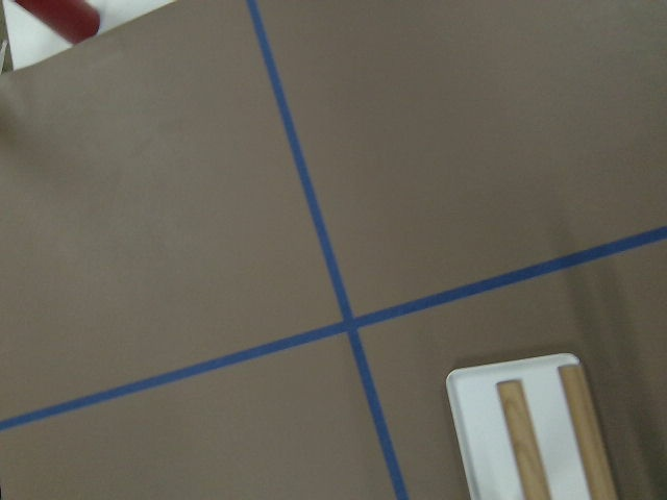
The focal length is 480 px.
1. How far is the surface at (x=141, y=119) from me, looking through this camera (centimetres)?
About 51.9 cm.
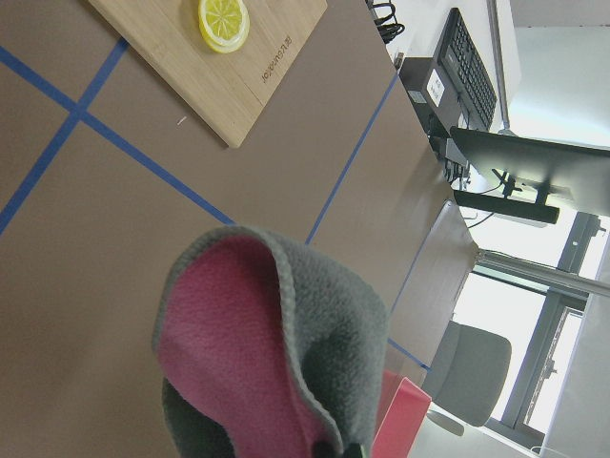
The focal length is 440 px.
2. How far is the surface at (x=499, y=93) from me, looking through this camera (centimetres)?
About 148.3 cm.
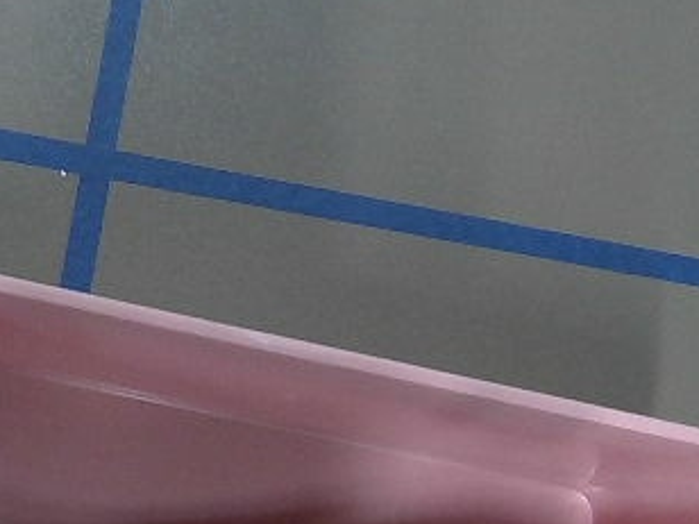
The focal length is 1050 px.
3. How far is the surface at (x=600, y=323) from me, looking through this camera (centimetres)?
About 37.8 cm.
